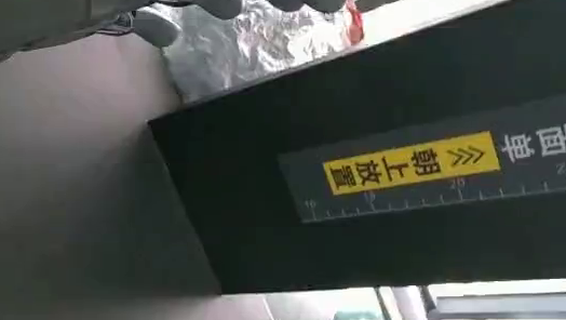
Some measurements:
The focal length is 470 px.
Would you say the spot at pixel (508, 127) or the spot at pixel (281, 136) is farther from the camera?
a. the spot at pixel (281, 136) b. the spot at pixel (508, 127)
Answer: a.
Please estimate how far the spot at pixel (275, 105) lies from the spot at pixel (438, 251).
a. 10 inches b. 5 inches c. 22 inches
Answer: b.
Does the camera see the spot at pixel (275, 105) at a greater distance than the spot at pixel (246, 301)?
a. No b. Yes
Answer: a.
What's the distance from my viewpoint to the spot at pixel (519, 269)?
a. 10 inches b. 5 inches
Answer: a.
